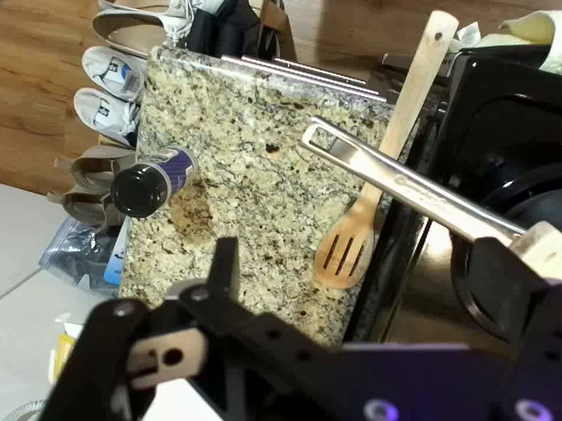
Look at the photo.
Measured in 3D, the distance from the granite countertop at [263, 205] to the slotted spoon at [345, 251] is 10.3 cm.
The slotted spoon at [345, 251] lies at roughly 46.4 cm from the camera.
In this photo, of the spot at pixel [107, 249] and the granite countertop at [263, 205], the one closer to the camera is the granite countertop at [263, 205].
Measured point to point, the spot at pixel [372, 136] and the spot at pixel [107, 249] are 64.9 cm apart.
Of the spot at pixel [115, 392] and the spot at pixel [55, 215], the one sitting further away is the spot at pixel [55, 215].
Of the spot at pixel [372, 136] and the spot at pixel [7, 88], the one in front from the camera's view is the spot at pixel [372, 136].
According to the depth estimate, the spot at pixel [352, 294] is 49.1 cm from the camera.
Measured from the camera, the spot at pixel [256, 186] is 46.3 cm away.
